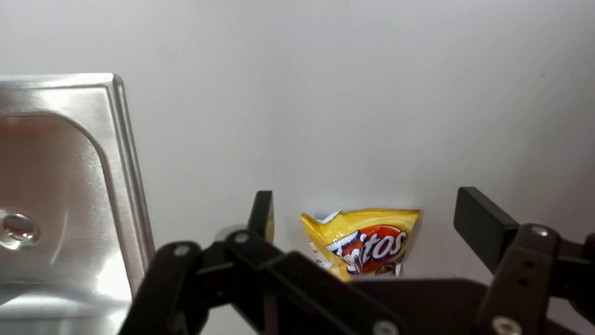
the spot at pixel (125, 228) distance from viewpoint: 358 millimetres
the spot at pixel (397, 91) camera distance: 316 millimetres
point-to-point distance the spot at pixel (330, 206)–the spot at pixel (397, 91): 131 millimetres
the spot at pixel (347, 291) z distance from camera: 83 millimetres
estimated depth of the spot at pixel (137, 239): 362 millimetres
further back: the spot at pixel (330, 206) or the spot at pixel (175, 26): The spot at pixel (330, 206)
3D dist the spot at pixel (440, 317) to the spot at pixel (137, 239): 350 millimetres
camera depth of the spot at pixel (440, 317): 82 millimetres
